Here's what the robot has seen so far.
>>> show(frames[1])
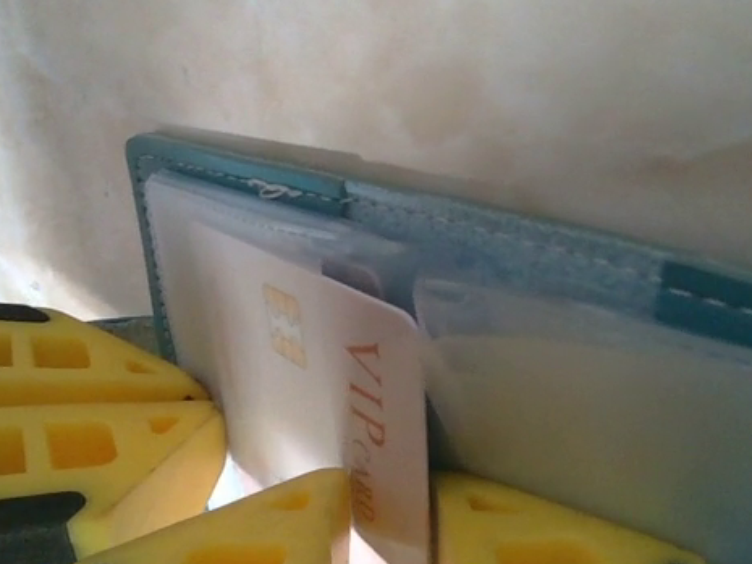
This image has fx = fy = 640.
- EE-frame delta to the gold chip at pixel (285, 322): left by 1.6 cm / up by 2.3 cm / forward by 1.2 cm
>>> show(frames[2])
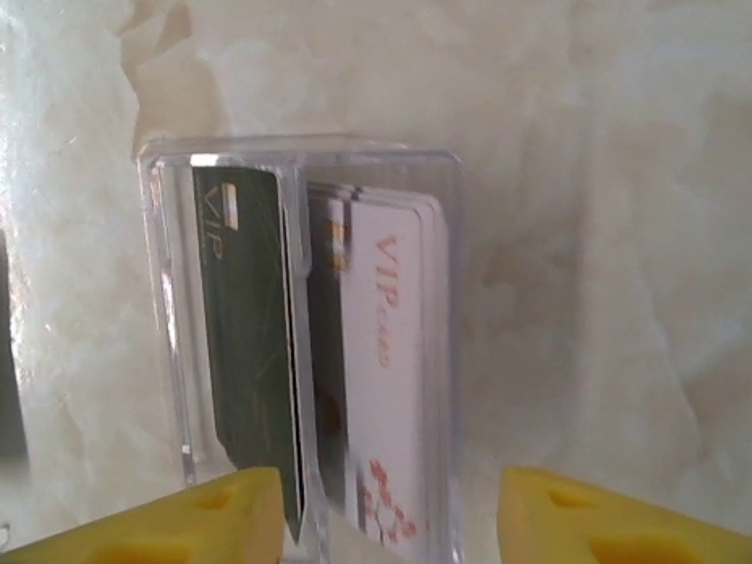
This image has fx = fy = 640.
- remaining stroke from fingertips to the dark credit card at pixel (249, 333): 6.9 cm
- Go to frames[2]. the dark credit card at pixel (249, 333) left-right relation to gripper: left
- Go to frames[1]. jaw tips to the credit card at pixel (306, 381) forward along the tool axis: 0.8 cm
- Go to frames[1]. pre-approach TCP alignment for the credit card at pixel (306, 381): left by 1.2 cm / up by 1.5 cm
